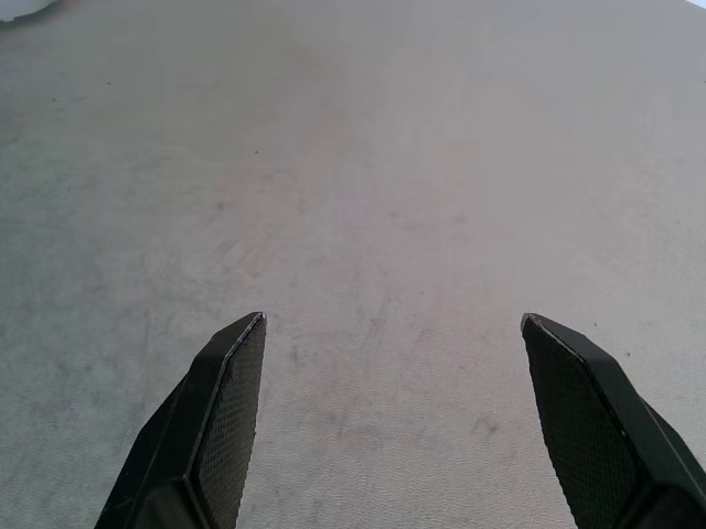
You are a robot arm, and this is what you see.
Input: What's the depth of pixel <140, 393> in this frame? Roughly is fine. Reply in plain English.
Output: 165 mm from the camera.
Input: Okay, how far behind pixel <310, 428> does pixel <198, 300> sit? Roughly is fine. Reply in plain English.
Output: The gap is 25 mm.
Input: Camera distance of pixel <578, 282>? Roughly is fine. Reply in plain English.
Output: 205 mm or so.
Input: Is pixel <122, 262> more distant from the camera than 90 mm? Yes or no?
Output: Yes
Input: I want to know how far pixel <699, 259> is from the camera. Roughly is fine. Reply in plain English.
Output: I'd estimate 219 mm.
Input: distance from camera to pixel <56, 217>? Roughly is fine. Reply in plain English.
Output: I'd estimate 204 mm.
